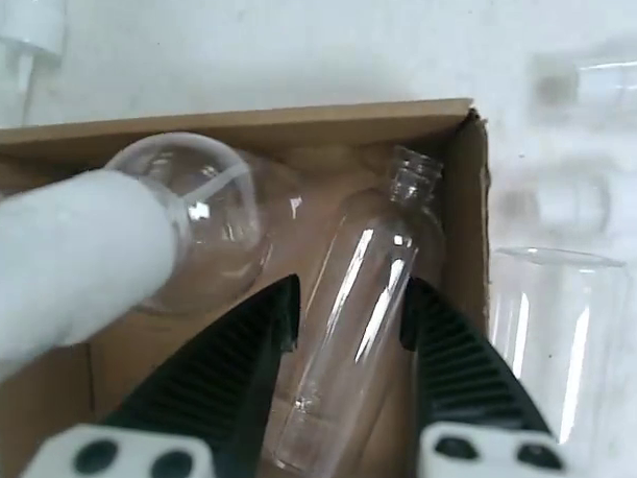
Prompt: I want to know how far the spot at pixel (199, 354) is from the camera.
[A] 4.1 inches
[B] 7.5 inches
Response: A

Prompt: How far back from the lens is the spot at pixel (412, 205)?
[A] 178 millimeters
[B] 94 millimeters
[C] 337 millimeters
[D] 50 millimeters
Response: A

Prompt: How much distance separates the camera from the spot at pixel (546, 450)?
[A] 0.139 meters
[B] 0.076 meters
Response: B

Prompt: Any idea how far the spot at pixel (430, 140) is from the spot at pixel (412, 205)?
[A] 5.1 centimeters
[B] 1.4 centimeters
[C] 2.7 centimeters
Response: C

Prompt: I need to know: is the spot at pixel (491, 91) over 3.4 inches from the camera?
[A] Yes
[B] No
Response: A

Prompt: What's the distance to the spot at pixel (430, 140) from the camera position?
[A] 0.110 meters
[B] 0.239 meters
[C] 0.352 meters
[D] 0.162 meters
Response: D

